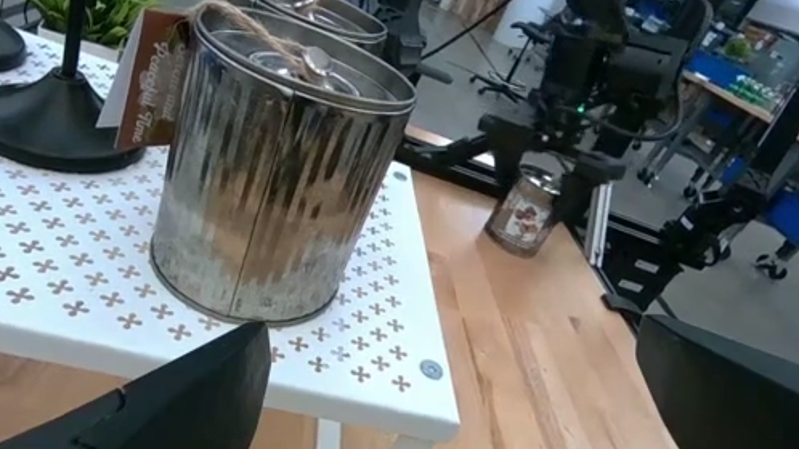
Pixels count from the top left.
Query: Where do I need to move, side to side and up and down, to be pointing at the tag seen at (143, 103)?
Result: left: 4 inches, then up: 2 inches
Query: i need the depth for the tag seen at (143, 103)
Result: 7 inches
